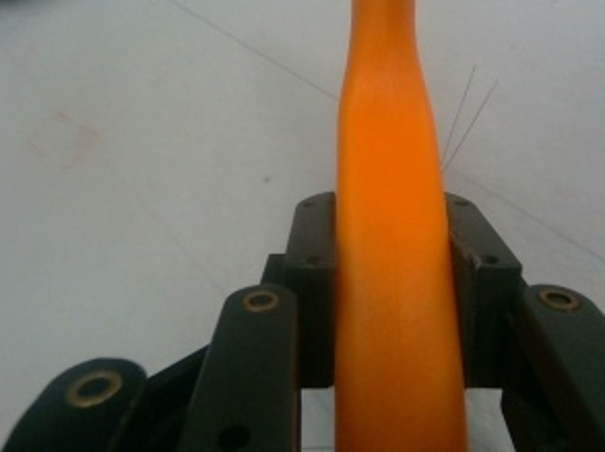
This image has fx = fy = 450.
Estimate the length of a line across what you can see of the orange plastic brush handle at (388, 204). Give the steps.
Actual size: about 2.1 cm
Edges: (340, 206), (443, 203)
Size in the image = sqrt((443 - 340)^2 + (206 - 203)^2) = 103 px
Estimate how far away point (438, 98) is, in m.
0.185
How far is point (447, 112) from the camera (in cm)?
18.1
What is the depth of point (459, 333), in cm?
8.0
